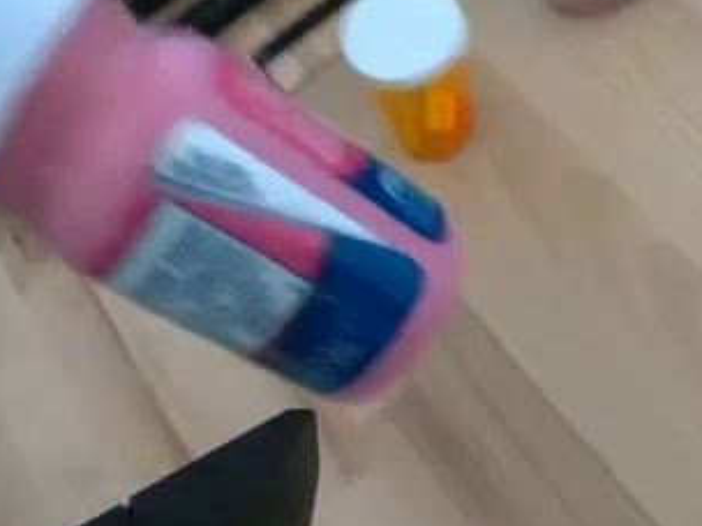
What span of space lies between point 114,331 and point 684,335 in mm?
379

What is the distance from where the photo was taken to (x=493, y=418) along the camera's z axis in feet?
1.406

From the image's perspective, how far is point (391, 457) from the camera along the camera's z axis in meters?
0.439

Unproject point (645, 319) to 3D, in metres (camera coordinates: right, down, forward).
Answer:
(0.115, 0.022, 0.279)

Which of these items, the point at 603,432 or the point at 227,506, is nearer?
the point at 227,506

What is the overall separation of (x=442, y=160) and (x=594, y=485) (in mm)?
205

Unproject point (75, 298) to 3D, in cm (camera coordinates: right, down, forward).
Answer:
(-18.4, 2.5, 54.4)

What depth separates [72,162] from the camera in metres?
0.104

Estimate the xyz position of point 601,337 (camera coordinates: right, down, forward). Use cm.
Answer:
(9.8, 2.9, 28.2)

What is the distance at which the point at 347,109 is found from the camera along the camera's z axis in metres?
0.353

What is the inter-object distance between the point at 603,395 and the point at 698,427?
0.119ft

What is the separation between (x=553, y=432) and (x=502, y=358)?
0.145 meters

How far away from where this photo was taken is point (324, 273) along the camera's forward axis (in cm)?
10.9

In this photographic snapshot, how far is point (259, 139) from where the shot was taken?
0.359 ft

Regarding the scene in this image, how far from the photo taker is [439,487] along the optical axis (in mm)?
424

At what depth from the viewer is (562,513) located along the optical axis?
39.8 cm

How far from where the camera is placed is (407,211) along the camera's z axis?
11.6 cm

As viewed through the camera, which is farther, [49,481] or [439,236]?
[49,481]

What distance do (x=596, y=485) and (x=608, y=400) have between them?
0.150m

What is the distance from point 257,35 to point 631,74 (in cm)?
33.6

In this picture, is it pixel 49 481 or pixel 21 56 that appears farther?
pixel 49 481

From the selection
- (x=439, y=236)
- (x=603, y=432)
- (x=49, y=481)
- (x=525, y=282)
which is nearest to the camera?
(x=439, y=236)

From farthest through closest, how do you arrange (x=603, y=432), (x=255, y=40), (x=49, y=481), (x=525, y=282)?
(x=255, y=40), (x=49, y=481), (x=525, y=282), (x=603, y=432)
